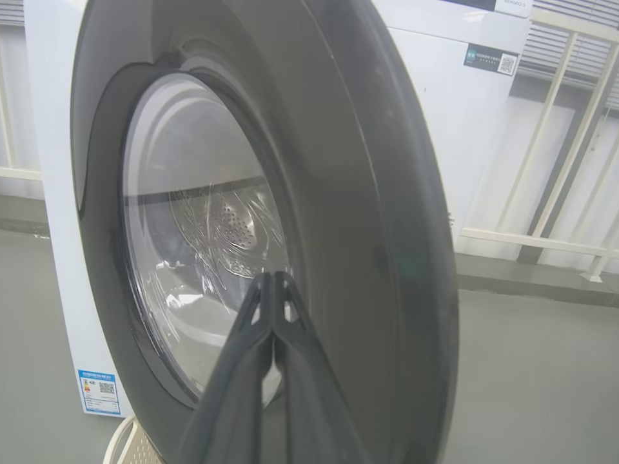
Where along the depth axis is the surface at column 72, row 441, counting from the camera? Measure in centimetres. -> ~52.4 cm.
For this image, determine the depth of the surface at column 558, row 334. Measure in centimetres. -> ~109.9 cm.
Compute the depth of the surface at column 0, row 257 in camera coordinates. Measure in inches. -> ~38.4 in.
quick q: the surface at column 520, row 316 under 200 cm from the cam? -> Yes.
